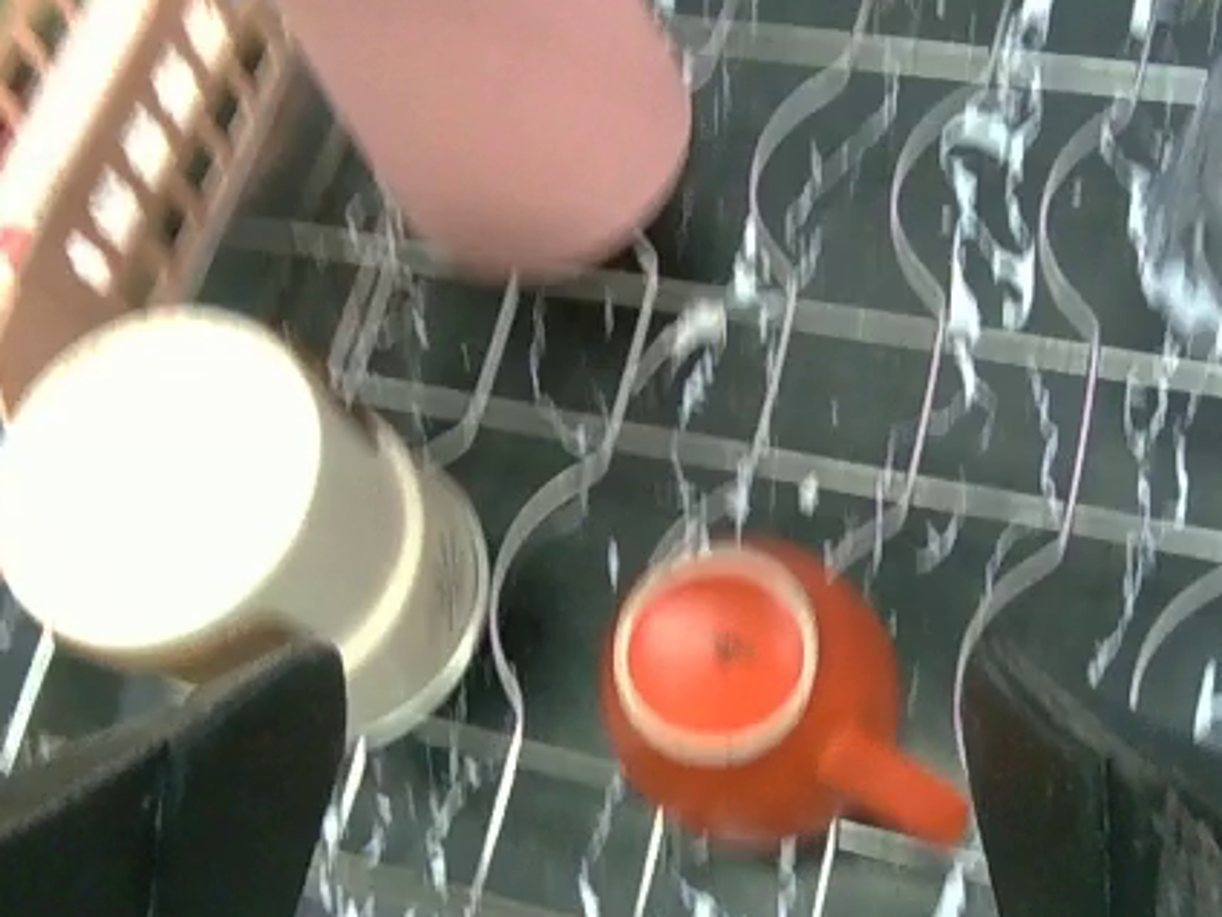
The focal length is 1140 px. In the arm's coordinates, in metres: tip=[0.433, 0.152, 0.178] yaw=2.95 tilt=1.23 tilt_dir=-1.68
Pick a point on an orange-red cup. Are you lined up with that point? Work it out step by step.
Orange-red cup: pixel (742, 690)
Going straight down, the gripper lands at: (731, 732)
Error right in the picture ≈ 0.003 m
Error up in the picture ≈ 0.008 m
Picture right, in the arm's axes = (cos(yaw), sin(yaw)) = (cos(2.95), sin(2.95)) = (-0.982, 0.190)
Picture up, in the arm's axes = (-sin(yaw), cos(yaw)) = (-0.190, -0.982)
Move = error right · picture right + error up · picture up = 0.003 · (-0.982, 0.190) + 0.008 · (-0.190, -0.982) = (-0.004, -0.007) m
Goal = tip + move = (0.433, 0.152) + (-0.004, -0.007) = (0.429, 0.145) m
Distance to move = √((-0.004)² + (-0.007)²) = 0.008 m
Lined up (within 0.02 m)? 0.008 < 0.02, so yes
